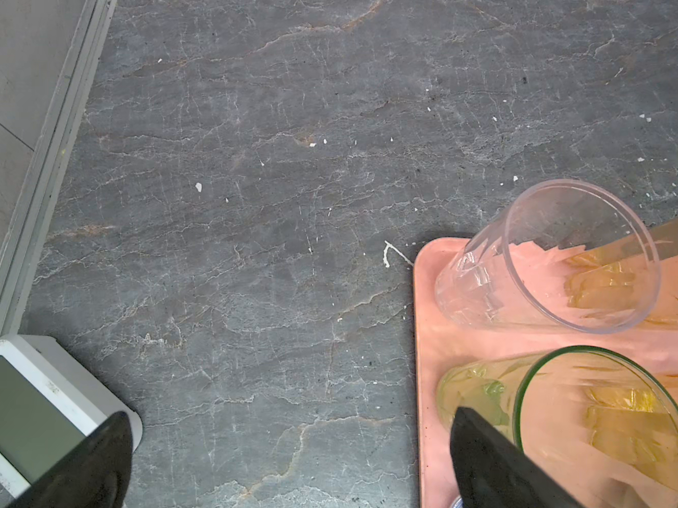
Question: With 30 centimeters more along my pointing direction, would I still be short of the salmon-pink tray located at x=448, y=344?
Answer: no

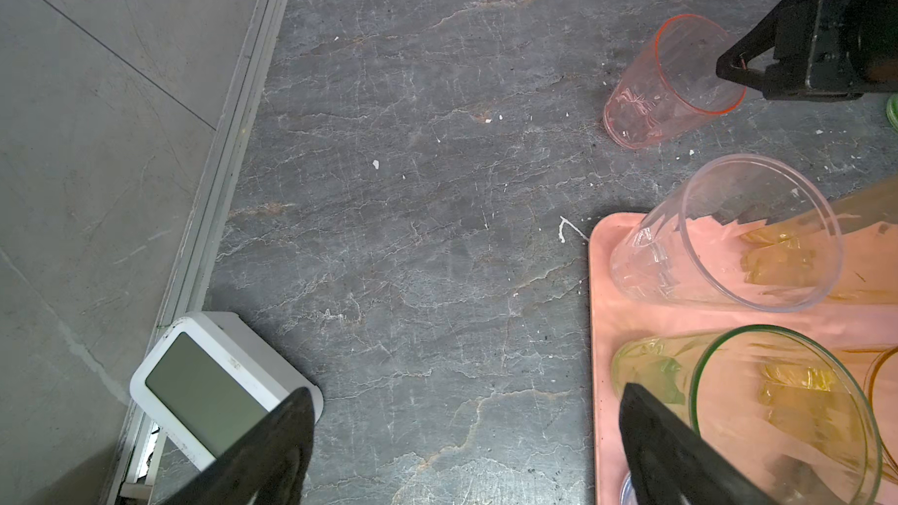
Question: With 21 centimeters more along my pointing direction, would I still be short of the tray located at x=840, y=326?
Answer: no

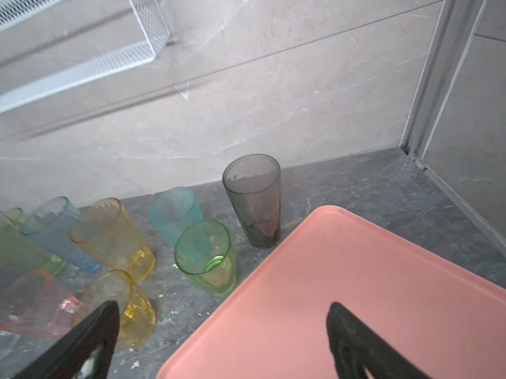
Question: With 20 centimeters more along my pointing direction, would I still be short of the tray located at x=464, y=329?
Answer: no

